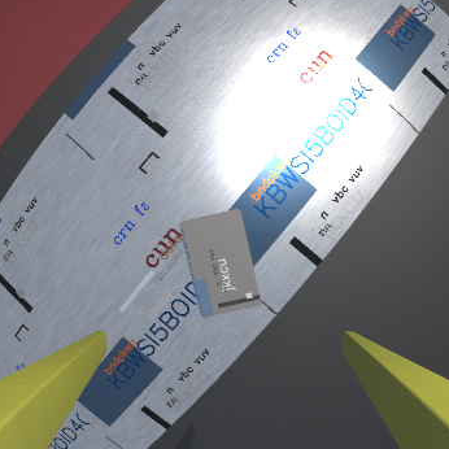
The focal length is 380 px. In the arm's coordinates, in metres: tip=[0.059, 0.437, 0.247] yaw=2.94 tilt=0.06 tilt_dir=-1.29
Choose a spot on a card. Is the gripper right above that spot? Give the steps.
Card: at (219, 262)
Spot straight below the gripper: (231, 268)
Gap right in the image ≈ -0.010 m
Gap up in the image ≈ 0.004 m
Image right, in the arm's axes = (cos(yaw), sin(yaw)) = (cos(2.94), sin(2.94)) = (-0.980, 0.200)
Image up, in the arm's axes = (-sin(yaw), cos(yaw)) = (-0.200, -0.980)
Move = gap right × image right + gap up × image up = -0.010 × (-0.980, 0.200) + 0.004 × (-0.200, -0.980) = (0.009, -0.006) m
Target = tip + move = (0.059, 0.437) + (0.009, -0.006) = (0.068, 0.431) m
Length of the move = √(0.009² + (-0.006)²) = 0.011 m
Lined up (within 0.02 m)? 0.011 < 0.02, so yes
